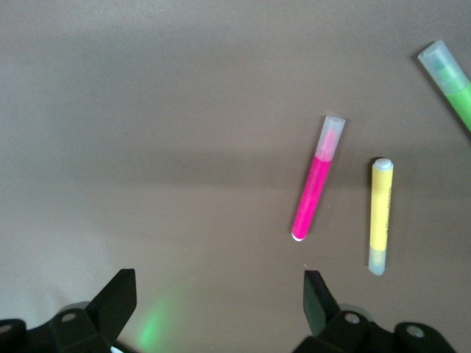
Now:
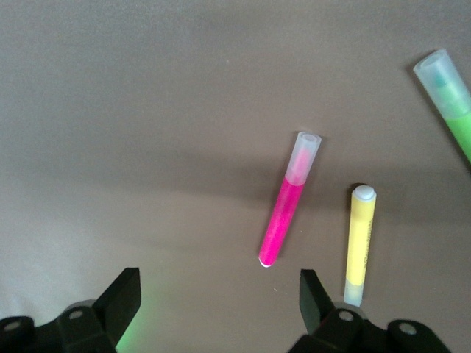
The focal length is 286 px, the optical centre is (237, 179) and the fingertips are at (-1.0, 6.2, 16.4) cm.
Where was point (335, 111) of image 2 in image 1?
[355, 96]
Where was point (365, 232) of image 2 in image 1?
[385, 199]
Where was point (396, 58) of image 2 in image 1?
[403, 50]
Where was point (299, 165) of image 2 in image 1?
[328, 143]
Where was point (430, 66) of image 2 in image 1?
[431, 54]
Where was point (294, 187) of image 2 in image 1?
[323, 162]
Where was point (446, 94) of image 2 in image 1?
[445, 74]
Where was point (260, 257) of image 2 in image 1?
[292, 232]
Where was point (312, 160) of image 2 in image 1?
[338, 139]
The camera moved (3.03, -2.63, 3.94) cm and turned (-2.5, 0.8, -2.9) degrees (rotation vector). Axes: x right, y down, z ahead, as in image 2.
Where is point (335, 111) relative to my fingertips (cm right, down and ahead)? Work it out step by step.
Same point in image 1: (355, 96)
Lens distortion: small
Corrected for the turn = (355, 96) rotated by (2.5, -0.8, 2.9) degrees = (356, 89)
Disparity in y = 89 - 111 = -22 px
Pixels from centre = 89 - 179 = -90 px
Depth = (focal length * move down - pixels from centre * move ahead) / disparity = (286 * (-2.63) - (-90) * 3.94) / (-22) = (-752.18 - (-354.6)) / (-22) = -397.58 / (-22) = 18.1 cm
Right of the camera = (x - centre x) * depth / focal length = (335 - 237) * 18.1 / 286 = 6.2 cm
Down from the camera = (y - centre y) * depth / focal length = (111 - 179) * 18.1 / 286 = -4.3 cm
Offset = (right, down, depth) - fingertips = (6.2, -4.3, 18.1) - (-1.0, 6.2, 16.4) = (7.2, -10.5, 1.7) cm
Is that point where the fingertips would close? no
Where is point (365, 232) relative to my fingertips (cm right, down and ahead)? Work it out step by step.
Same point in image 1: (385, 199)
Lens distortion: small
Corrected for the turn = (385, 199) rotated by (2.5, -0.8, 2.9) degrees = (379, 194)
Disparity in y = 194 - 232 = -38 px
Pixels from centre = 194 - 179 = 15 px
Depth = (focal length * move down - pixels from centre * move ahead) / disparity = (286 * (-2.63) - 15 * 3.94) / (-38) = (-752.18 - 59.1) / (-38) = -811.28 / (-38) = 21.3 cm
Right of the camera = (x - centre x) * depth / focal length = (365 - 237) * 21.3 / 286 = 9.5 cm
Down from the camera = (y - centre y) * depth / focal length = (232 - 179) * 21.3 / 286 = 3.9 cm
Offset = (right, down, depth) - fingertips = (9.5, 3.9, 21.3) - (-1.0, 6.2, 16.4) = (10.5, -2.3, 4.9) cm
Is that point where the fingertips would close? no
